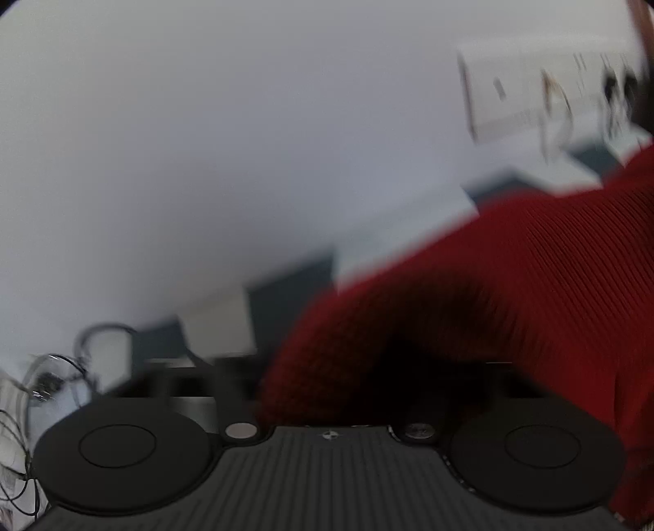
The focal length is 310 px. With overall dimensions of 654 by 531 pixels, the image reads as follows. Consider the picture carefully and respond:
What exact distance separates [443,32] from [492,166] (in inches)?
7.53

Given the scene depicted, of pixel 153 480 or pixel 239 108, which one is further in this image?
pixel 239 108

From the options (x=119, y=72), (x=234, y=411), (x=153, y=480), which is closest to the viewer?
(x=153, y=480)

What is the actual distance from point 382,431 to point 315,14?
0.29 m

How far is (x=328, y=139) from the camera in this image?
289 millimetres

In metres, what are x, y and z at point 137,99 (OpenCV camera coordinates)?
(-0.174, -0.152, 0.203)

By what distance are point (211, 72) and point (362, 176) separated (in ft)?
0.63

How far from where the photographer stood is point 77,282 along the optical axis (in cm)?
29.8

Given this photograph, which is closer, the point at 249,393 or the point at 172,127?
the point at 249,393

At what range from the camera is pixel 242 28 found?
0.635 ft

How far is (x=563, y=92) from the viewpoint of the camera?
0.29 metres

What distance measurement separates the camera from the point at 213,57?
0.669ft

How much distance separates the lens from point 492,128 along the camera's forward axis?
316 mm

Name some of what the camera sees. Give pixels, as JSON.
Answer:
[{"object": "dark red knit sweater", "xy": [511, 286]}]

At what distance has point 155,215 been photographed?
284mm

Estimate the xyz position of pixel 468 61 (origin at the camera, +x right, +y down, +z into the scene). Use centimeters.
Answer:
(14.6, -22.4, 25.3)

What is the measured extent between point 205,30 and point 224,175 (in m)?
0.15

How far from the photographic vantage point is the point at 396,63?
0.810 ft
